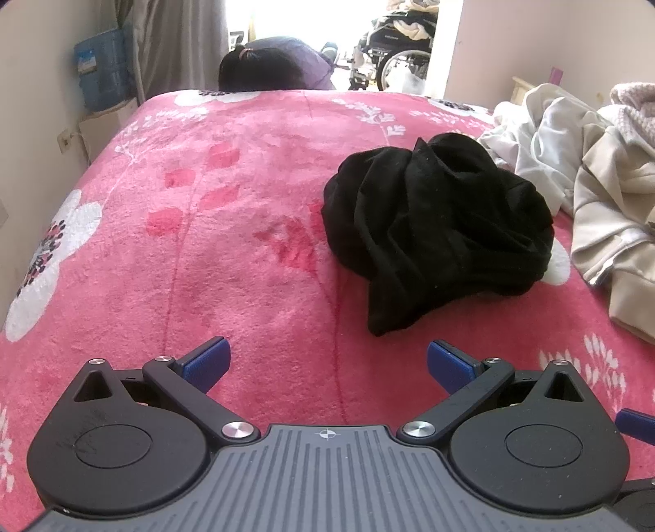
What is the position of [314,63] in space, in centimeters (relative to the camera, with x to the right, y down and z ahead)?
(-4.5, -57.5, 71.9)

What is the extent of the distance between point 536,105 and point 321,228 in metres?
0.517

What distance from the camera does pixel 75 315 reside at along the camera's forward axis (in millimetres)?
198

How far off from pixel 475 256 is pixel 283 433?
0.197 metres

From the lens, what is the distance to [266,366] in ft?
0.644

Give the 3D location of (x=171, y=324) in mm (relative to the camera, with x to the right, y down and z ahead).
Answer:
(-121, 43, 208)

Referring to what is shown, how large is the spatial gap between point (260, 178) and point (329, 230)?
14.1cm

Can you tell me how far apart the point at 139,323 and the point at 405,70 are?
202.4 centimetres

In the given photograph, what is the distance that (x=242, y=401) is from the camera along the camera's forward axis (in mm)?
178

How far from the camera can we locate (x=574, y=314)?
242 mm

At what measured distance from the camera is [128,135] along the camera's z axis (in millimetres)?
428

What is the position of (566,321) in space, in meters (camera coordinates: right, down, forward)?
(0.237, 0.054, 0.236)

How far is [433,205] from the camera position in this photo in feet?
0.684

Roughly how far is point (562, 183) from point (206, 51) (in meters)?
1.484

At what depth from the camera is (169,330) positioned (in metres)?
0.205

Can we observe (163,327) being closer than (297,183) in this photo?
Yes

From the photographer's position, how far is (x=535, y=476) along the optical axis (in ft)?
0.127

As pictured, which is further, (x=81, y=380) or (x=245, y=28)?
(x=245, y=28)

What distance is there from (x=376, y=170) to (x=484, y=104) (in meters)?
1.709

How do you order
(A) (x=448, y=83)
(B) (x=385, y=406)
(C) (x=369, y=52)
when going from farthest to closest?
(C) (x=369, y=52)
(A) (x=448, y=83)
(B) (x=385, y=406)

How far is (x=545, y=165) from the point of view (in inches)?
15.89

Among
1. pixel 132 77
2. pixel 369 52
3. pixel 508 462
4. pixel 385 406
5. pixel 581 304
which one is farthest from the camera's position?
pixel 369 52

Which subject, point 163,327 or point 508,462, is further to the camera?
point 163,327
